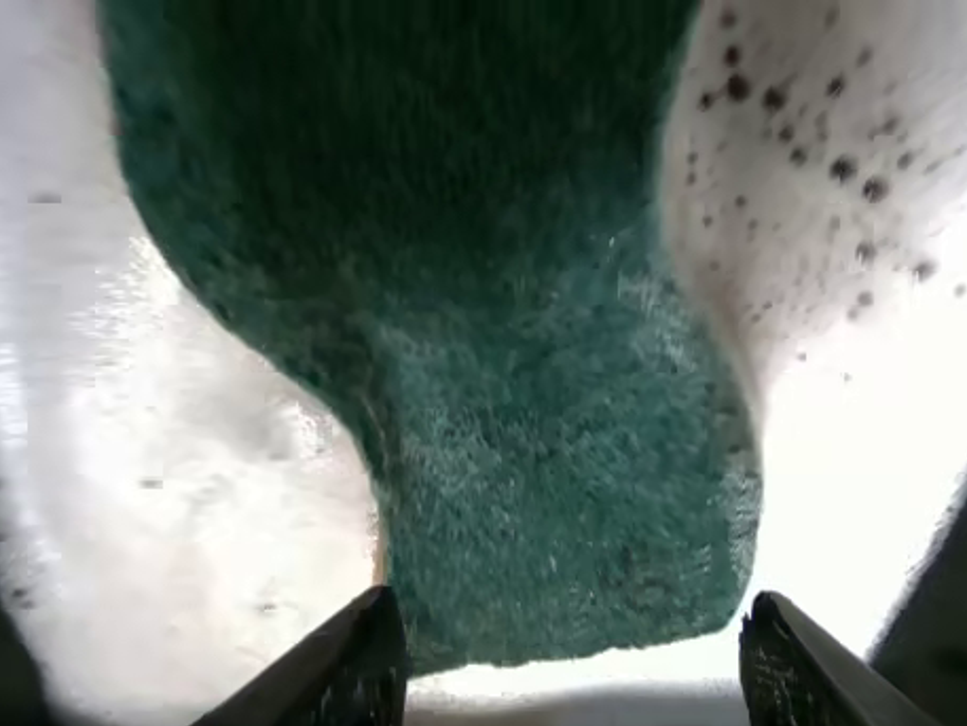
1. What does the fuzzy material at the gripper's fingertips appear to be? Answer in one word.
Fabric
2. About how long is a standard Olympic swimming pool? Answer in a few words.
About 50 metres
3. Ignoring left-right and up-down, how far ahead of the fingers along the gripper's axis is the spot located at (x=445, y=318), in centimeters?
about 1.9 centimetres
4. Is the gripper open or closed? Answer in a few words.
It is open
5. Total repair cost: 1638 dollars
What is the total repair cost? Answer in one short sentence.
The total repair cost is 1638 dollars.
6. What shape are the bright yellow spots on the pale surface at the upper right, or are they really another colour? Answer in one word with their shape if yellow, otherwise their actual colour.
Black
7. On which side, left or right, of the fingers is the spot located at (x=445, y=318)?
left
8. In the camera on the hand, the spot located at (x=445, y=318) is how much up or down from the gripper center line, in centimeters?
up by 3.8 centimetres
